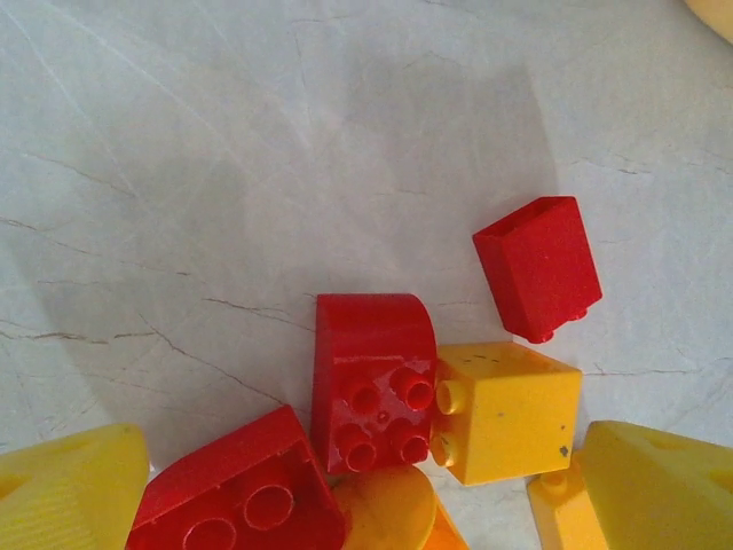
If the image were rotated 180 degrees, which side of the yellow lego at (504, 410) would the red lego at (372, 384) be on, right or left?
(A) left
(B) right
B

If the wrist camera were aimed at the red lego at (372, 384), which way should it pan to aim at the yellow lego at (504, 410), right or left?
(A) right
(B) left
A

